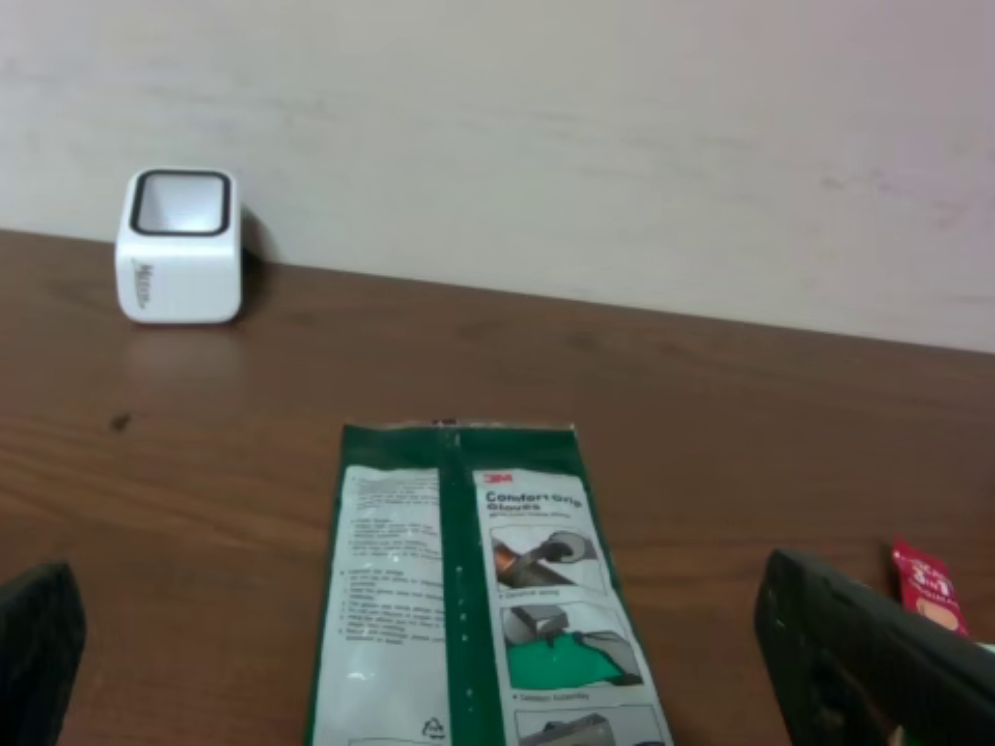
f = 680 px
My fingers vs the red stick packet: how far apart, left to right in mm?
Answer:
257 millimeters right, roughly.
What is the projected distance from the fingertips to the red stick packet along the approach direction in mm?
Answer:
Still 188 millimeters.
